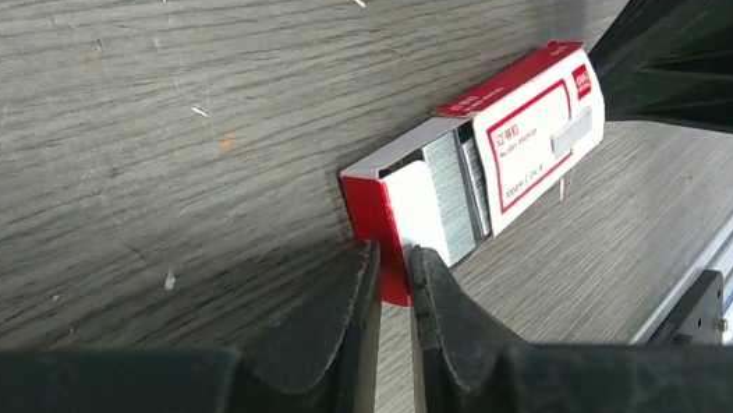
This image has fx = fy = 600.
Question: Tell me the width of the red-and-white box in the real world.
A: 82 millimeters B: 39 millimeters
Answer: B

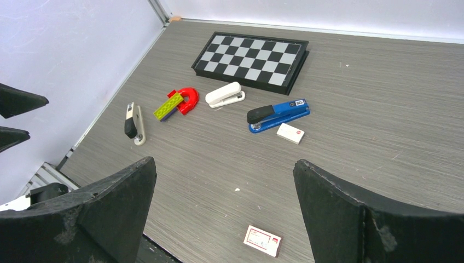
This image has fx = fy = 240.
Question: Tell me the width of the cream-and-black stapler near x=134, y=129 in the real world.
A: 29 millimeters B: 220 millimeters C: 58 millimeters D: 113 millimeters
Answer: C

